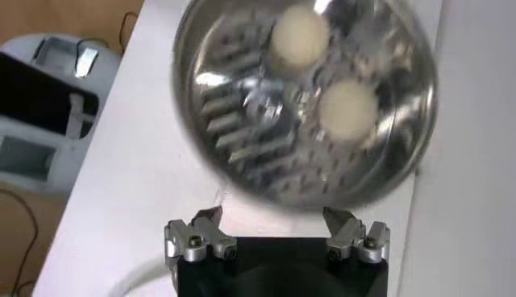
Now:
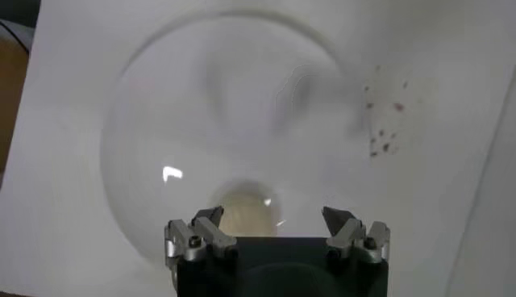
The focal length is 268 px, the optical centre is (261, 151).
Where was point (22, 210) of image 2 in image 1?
out of view
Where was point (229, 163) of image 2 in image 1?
out of view
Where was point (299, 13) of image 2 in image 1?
hidden
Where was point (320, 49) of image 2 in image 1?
hidden
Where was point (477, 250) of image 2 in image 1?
out of view
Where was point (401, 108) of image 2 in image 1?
out of view
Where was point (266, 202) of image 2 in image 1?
out of view
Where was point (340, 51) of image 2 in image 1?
hidden
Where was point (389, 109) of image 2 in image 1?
out of view
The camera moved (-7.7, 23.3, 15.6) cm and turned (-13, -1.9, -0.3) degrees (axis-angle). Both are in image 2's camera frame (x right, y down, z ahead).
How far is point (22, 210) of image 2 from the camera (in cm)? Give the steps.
Match in image 1: out of view, so can't triangulate
Depth by eye ≈ 31.5 cm
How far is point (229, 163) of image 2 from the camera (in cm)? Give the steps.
Match in image 1: out of view, so can't triangulate
Depth by eye ≈ 33.4 cm
